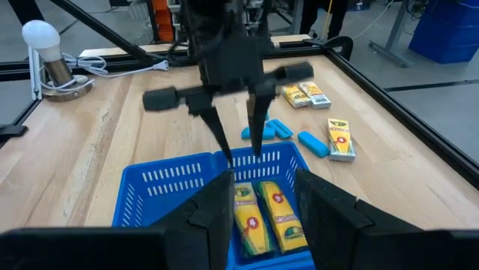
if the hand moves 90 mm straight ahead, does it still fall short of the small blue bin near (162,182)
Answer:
yes
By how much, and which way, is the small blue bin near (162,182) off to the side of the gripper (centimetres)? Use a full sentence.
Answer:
Seen from the wrist camera, the small blue bin near (162,182) is offset from the fingertips by 11.7 cm left.
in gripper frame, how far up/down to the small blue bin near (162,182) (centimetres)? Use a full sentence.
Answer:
The gripper's vertical error to the small blue bin near (162,182), expressed in its own frame, is 11.8 cm down.
